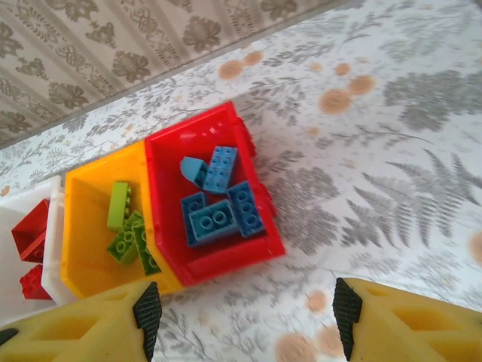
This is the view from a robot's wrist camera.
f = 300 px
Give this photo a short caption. Toy bricks sorted by colour
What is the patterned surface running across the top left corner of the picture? Beige floral wallpaper or fabric
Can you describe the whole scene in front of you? Three open bins, white, yellow and red, sit side by side on a pale surface printed with grey ferns and tan dots. The white bin holds red toy bricks, the yellow one green bricks and the red one blue bricks. Your yellow and black gripper fingers show at the bottom corners, and a beige floral-patterned surface fills the top left.
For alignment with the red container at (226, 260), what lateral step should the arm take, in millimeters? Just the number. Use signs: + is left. 18
